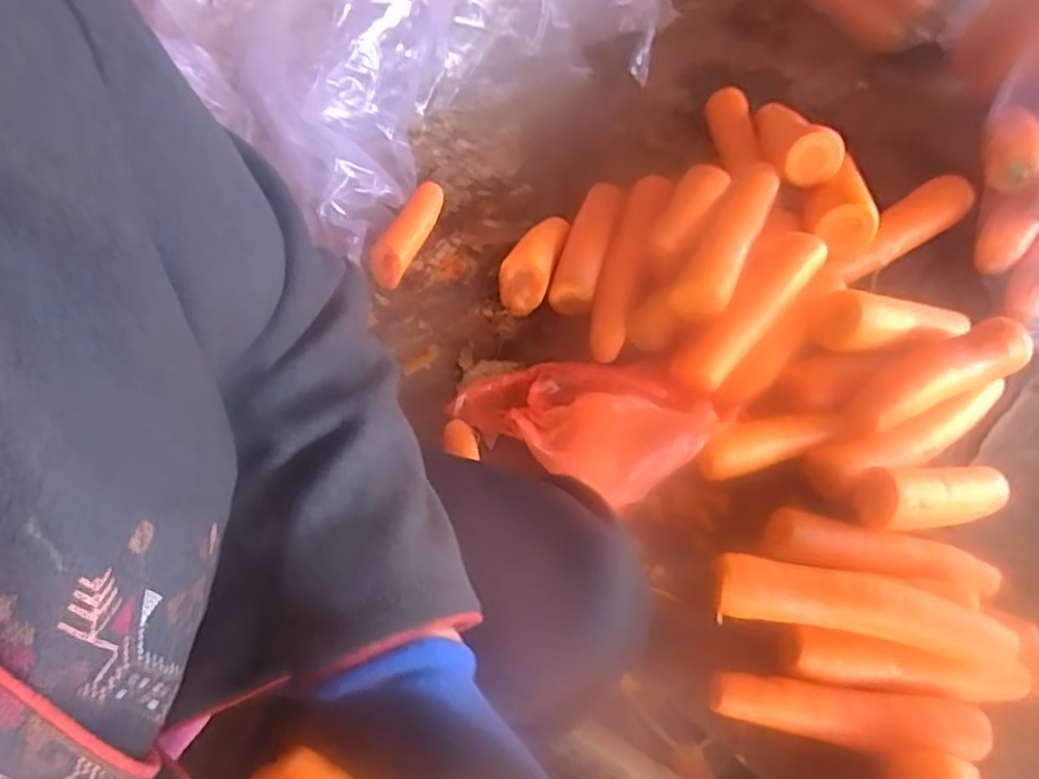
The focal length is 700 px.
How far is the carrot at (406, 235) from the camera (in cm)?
66.5
